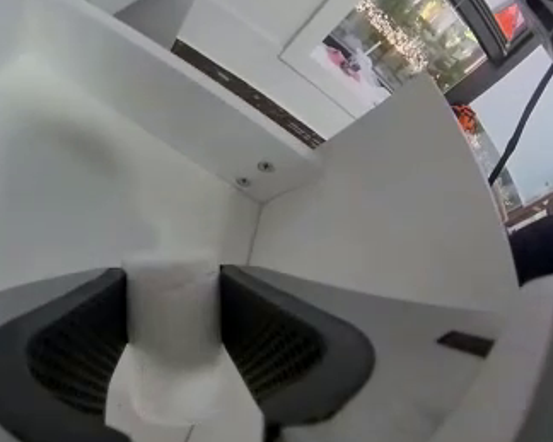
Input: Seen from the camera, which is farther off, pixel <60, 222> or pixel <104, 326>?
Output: pixel <60, 222>
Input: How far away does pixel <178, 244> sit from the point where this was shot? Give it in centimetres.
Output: 18.8
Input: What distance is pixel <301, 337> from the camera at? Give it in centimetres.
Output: 7.9
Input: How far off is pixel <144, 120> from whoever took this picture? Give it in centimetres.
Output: 17.4
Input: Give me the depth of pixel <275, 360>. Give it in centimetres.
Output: 9.1
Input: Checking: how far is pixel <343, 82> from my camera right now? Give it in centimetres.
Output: 93.1
